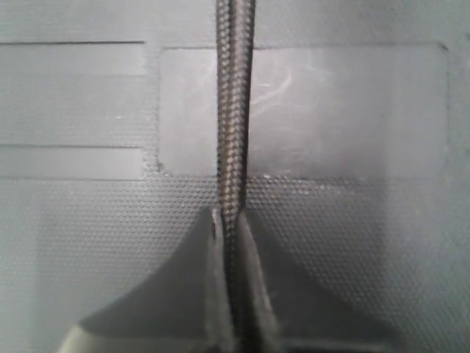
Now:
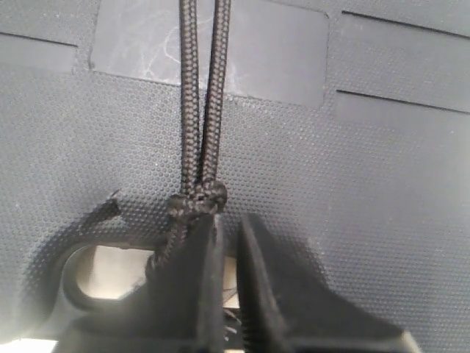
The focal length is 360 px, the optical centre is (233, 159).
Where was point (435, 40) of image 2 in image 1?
out of view
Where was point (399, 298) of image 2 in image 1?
out of view
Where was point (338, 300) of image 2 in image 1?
on the gripper
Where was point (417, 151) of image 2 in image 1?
out of view
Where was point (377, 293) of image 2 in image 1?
out of view
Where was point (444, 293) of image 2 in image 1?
out of view
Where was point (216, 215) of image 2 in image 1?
on the gripper
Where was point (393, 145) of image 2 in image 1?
out of view
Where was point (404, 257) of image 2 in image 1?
out of view
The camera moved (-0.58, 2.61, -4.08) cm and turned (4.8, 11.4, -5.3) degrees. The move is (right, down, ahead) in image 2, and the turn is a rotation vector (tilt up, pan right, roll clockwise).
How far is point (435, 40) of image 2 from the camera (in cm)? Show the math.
Match in image 1: out of view, so can't triangulate
Depth ≈ 16.6 cm
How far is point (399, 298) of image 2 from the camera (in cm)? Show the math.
Match in image 1: out of view, so can't triangulate
Depth ≈ 14.0 cm
